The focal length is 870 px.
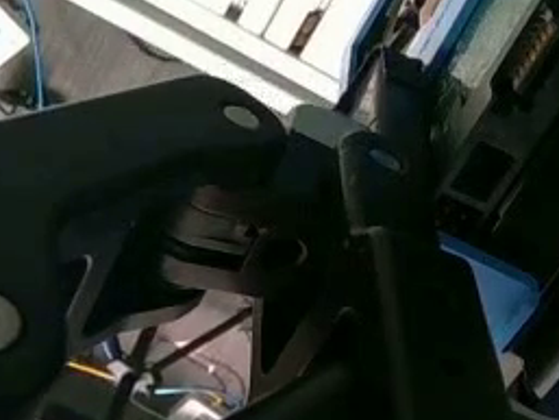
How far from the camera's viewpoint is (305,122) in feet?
0.40

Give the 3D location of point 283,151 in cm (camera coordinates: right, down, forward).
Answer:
(0.1, -0.8, 11.2)

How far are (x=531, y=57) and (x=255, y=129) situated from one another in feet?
0.12

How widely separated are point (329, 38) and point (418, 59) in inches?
13.79

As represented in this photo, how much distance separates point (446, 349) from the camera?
0.275 feet

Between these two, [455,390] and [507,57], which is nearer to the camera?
[455,390]

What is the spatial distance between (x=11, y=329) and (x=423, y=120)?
78mm

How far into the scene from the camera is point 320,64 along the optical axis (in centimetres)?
50.6

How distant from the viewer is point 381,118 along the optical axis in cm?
13.1

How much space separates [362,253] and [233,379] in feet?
5.63

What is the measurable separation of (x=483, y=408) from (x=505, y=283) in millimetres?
40

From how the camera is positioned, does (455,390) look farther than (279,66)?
No

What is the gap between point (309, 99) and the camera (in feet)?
1.71

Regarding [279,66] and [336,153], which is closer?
[336,153]

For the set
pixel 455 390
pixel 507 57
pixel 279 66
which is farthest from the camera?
pixel 279 66

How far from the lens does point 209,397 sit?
5.939 ft

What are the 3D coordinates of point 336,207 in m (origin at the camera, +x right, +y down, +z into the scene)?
(0.008, 0.000, 0.113)

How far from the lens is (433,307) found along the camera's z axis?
89 millimetres

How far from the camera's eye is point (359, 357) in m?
0.09

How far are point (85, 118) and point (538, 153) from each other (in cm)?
5.6

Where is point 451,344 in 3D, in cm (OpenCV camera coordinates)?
(1.7, 1.3, 8.5)

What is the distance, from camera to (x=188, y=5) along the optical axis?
49.8 cm

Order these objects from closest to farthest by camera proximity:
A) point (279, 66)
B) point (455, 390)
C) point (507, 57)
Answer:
point (455, 390) → point (507, 57) → point (279, 66)
